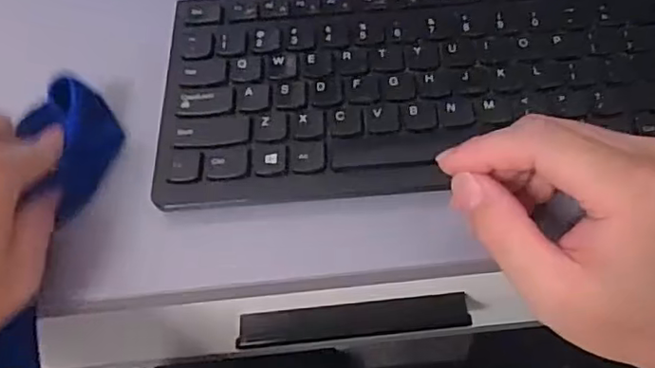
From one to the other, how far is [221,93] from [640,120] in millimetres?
216

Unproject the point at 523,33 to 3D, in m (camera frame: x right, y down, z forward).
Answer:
(0.107, -0.082, 0.316)

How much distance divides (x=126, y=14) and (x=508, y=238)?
1.275 ft

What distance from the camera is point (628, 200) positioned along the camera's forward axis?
0.20 meters

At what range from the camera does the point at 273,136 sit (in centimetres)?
31.0

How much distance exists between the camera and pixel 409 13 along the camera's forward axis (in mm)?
332

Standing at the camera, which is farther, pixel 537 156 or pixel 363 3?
pixel 363 3

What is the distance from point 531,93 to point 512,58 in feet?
0.08

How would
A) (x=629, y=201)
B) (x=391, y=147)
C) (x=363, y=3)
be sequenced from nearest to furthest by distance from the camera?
1. (x=629, y=201)
2. (x=391, y=147)
3. (x=363, y=3)

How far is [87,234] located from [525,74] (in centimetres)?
23.7

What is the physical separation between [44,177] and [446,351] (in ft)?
1.06

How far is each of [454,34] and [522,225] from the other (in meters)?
0.14

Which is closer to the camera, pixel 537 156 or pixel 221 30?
pixel 537 156

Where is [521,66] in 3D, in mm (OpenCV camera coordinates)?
(103, -62, 307)

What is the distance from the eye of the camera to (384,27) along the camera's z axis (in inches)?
13.00

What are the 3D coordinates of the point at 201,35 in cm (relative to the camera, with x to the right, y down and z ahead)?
(-6.9, -8.4, 34.7)

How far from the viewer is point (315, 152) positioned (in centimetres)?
30.3

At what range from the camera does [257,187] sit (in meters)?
0.30

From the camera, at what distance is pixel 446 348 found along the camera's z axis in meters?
0.49

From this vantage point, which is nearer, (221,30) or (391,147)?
(391,147)

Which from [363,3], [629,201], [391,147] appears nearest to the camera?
[629,201]

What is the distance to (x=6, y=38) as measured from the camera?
46.9 cm

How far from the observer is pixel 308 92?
319 mm
